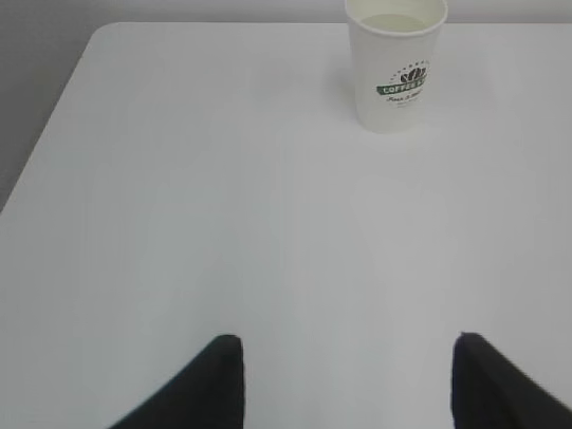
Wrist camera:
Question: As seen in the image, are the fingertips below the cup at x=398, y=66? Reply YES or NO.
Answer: YES.

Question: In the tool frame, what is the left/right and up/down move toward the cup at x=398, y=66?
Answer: 45 mm right and 49 mm up.

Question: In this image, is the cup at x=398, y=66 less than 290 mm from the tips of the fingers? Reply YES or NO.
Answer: NO.

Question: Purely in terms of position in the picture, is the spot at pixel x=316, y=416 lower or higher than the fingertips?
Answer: Lower.

